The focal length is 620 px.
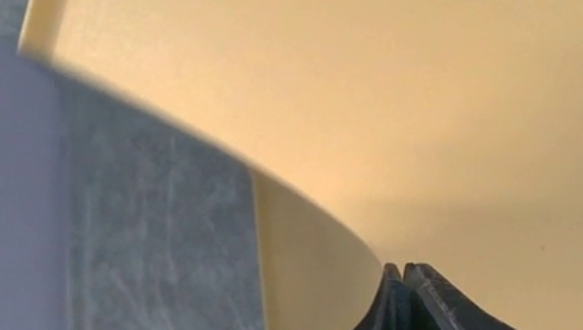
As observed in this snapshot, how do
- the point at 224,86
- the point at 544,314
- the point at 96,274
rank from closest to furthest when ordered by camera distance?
the point at 544,314 → the point at 96,274 → the point at 224,86

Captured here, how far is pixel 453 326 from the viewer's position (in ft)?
0.313

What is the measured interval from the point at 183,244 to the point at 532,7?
0.176m

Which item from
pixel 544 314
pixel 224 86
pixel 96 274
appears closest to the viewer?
pixel 544 314

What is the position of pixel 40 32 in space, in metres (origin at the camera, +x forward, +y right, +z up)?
(0.289, -0.112, 0.059)

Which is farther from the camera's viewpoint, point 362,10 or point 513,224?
point 362,10

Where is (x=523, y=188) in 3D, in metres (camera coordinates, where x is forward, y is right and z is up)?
(0.242, 0.092, -0.009)

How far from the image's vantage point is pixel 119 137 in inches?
10.77

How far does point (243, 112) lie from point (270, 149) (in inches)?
0.81

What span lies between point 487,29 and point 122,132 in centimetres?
16.1

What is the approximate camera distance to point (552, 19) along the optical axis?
257 mm

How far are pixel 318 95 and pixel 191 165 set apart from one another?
0.061m

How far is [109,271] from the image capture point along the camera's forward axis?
0.251 m

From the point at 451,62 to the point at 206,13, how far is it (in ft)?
0.359

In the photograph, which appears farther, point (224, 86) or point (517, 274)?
point (224, 86)

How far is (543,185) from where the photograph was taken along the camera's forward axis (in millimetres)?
241

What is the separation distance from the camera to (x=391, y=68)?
26.3cm

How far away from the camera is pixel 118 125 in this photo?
27.6cm

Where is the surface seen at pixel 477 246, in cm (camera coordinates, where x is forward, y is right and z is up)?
(23.9, 7.3, -3.2)

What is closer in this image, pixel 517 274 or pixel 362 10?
pixel 517 274

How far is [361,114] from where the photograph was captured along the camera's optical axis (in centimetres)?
26.0

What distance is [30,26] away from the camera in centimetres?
28.7

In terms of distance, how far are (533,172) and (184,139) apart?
5.69 inches
